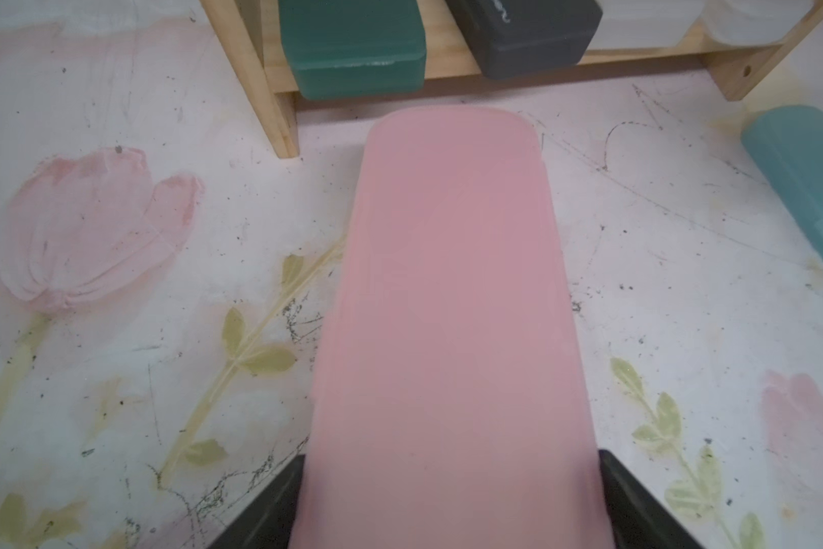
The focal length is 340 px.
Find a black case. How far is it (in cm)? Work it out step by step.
Pixel: (529, 24)
Edges: (461, 29), (596, 29)
Size in the image = 596 - 461 = 135 px
Actual size ~ 7.5 cm
Distance from the camera = focal length * actual size / size in the image = 340 * 7.5 / 135 = 18.9 cm
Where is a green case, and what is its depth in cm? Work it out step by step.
Pixel: (353, 37)
Edges: (282, 41), (424, 32)
Size in the image = sqrt((424 - 282)**2 + (41 - 32)**2) = 142 px
Actual size ~ 6.7 cm
Distance from the camera = focal length * actual size / size in the image = 340 * 6.7 / 142 = 16.0 cm
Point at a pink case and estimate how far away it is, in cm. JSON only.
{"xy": [451, 490], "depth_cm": 8.2}
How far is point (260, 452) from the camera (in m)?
0.176
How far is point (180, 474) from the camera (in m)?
0.169
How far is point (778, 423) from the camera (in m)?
0.207
